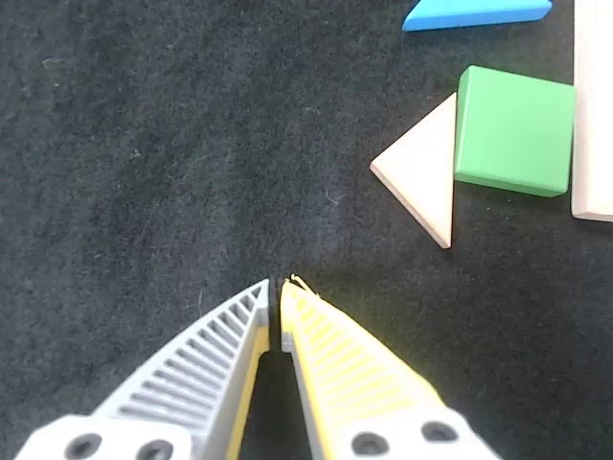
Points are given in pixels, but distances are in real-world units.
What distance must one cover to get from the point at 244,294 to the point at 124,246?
0.149 feet

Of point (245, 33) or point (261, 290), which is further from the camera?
point (245, 33)

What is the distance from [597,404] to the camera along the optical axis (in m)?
0.14

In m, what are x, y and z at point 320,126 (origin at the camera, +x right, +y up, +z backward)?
(0.008, 0.032, -0.141)

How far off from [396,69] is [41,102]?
11.5cm

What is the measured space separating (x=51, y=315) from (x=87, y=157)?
0.166ft

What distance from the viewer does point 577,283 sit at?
13.8cm

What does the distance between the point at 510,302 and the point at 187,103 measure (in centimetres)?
12.1

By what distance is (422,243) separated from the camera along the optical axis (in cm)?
13.9

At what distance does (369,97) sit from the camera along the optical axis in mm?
142

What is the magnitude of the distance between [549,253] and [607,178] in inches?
1.11

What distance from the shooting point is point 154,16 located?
0.14 metres

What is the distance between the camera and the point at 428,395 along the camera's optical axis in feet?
0.27

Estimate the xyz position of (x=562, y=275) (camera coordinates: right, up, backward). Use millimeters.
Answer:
(84, -16, -139)

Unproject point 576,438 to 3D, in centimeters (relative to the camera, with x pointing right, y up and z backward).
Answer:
(8.6, -6.6, -13.4)

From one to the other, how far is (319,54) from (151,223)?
0.08 metres

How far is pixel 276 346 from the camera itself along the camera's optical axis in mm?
133

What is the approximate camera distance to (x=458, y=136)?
137 millimetres

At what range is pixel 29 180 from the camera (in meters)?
0.14
